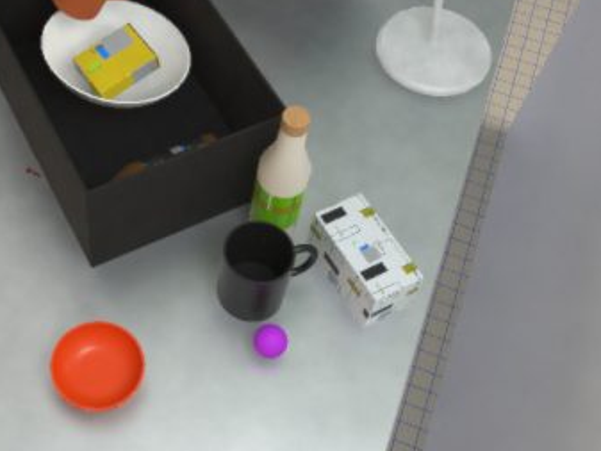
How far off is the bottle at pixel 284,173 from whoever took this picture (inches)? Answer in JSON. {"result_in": 42.9}
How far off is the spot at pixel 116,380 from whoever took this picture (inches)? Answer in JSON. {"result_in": 43.0}
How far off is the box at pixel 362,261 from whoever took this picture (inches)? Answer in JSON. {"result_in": 44.8}
